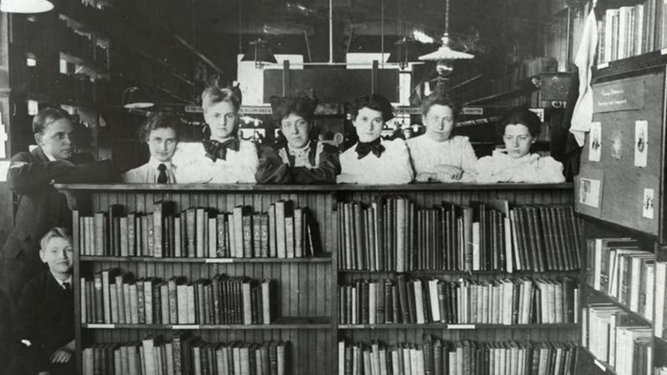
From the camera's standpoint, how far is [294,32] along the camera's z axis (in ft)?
14.8

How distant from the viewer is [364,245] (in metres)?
3.71

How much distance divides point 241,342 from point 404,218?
1.30 m

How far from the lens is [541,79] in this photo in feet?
13.1

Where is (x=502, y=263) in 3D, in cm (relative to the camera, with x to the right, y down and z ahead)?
(101, 46, 371)

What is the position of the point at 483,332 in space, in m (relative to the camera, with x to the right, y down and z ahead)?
(0.96, 0.92, 3.95)

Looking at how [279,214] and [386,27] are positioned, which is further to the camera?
[386,27]

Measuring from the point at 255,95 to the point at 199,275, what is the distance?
129cm

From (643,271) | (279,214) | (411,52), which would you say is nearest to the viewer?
(643,271)

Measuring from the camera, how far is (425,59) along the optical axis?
418cm

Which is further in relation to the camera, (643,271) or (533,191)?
(533,191)

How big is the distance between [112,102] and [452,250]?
8.26ft

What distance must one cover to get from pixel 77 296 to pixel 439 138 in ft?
8.15

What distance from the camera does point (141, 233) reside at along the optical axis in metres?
3.78

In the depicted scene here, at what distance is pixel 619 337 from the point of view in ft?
10.3

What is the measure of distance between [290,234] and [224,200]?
0.54m

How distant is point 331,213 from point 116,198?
140cm

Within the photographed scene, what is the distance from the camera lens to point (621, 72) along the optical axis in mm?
3109

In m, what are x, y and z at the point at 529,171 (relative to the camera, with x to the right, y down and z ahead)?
(1.28, -0.10, 4.02)

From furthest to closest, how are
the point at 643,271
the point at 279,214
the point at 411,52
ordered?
the point at 411,52 > the point at 279,214 > the point at 643,271

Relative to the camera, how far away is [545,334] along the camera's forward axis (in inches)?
155

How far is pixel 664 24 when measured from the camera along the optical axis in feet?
8.80
